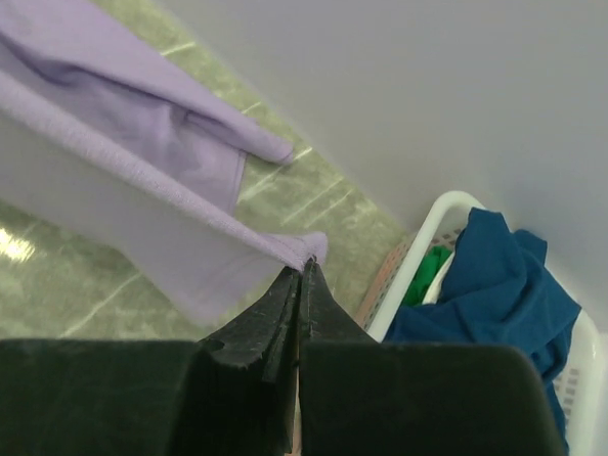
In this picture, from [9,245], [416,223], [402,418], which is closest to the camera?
[402,418]

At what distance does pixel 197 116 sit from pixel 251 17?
0.10 metres

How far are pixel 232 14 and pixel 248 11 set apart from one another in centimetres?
1.8

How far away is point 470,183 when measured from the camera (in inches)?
13.83

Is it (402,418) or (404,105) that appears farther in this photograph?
(404,105)

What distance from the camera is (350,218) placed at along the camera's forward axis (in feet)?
1.40

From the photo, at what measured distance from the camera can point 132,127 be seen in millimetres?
338

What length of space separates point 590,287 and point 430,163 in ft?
0.66

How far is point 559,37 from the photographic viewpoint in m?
0.22

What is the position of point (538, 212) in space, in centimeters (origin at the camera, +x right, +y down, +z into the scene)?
(20.1, -1.4, 33.5)

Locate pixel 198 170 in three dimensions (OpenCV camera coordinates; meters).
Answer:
(-0.094, -0.051, 0.359)

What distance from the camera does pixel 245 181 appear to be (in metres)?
0.38

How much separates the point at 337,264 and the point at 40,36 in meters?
0.32

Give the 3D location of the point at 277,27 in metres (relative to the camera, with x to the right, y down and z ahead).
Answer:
(-0.021, -0.163, 0.323)

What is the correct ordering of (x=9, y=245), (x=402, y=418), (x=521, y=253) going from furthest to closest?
(x=521, y=253) > (x=9, y=245) > (x=402, y=418)

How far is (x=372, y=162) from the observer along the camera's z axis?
39.6 centimetres

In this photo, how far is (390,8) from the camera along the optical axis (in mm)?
262

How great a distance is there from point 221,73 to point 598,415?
19.53 inches

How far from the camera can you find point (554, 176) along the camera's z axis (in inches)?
11.78

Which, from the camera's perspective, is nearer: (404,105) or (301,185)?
(404,105)

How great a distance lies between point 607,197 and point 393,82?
0.18 meters

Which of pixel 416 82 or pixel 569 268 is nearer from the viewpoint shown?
pixel 416 82

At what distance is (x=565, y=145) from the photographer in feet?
0.90
